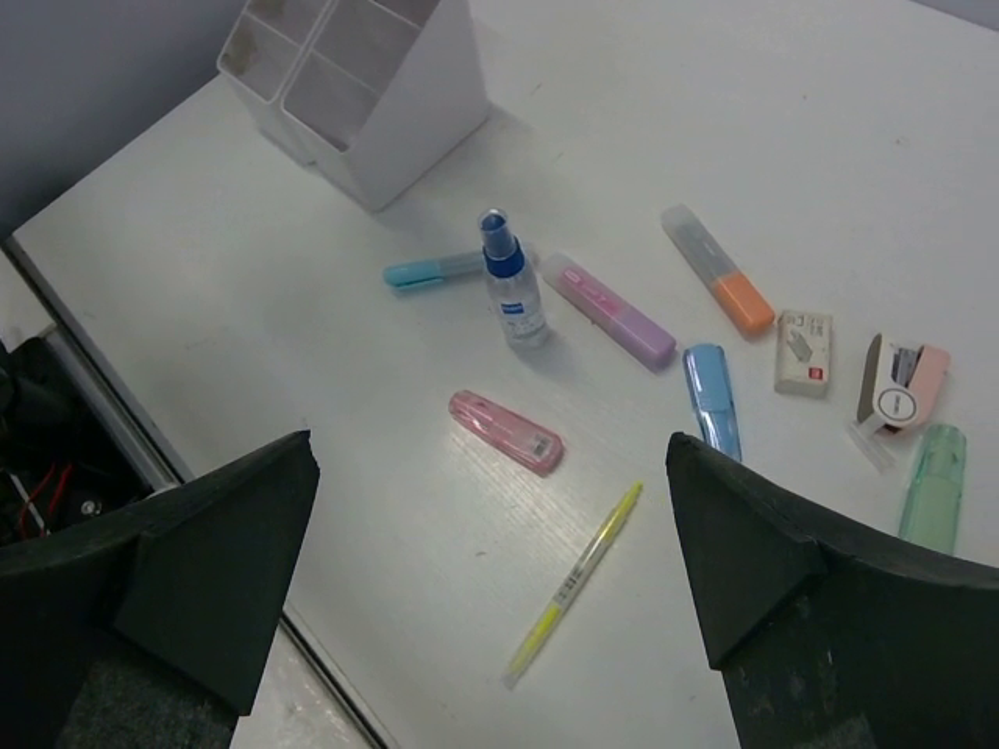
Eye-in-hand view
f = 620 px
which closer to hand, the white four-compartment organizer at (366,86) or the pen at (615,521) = pen
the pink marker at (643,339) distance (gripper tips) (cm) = 28.5
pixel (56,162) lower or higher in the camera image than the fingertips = higher
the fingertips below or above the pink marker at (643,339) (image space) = below
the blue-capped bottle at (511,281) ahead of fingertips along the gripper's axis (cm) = 19.6
